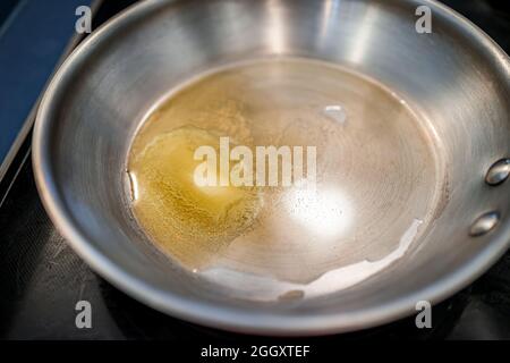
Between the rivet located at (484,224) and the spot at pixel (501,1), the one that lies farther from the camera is the spot at pixel (501,1).
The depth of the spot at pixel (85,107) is 39 cm.
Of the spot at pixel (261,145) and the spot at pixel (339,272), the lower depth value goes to the spot at pixel (339,272).
